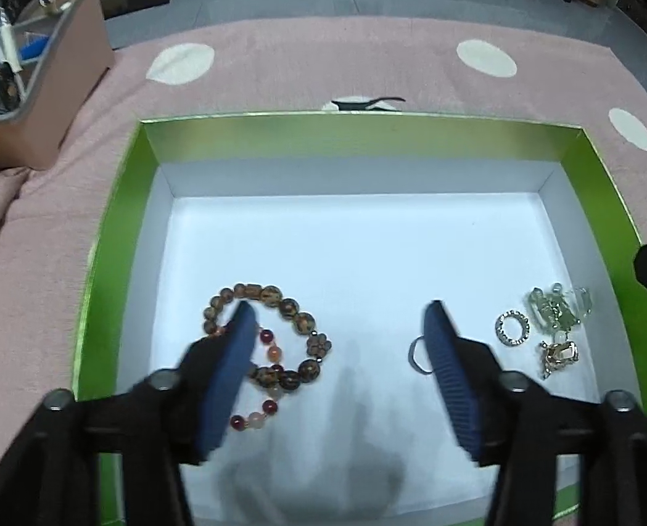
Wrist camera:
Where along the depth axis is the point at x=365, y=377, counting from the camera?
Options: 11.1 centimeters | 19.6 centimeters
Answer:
19.6 centimeters
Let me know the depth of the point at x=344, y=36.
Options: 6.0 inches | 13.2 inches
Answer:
13.2 inches
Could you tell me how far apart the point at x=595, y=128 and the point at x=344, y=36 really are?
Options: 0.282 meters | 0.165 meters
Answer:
0.282 meters
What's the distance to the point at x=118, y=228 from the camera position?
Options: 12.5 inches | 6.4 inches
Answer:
6.4 inches
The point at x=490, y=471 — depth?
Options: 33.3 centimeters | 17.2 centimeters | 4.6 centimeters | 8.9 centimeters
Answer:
17.2 centimeters
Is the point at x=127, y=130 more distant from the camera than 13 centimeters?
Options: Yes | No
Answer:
Yes
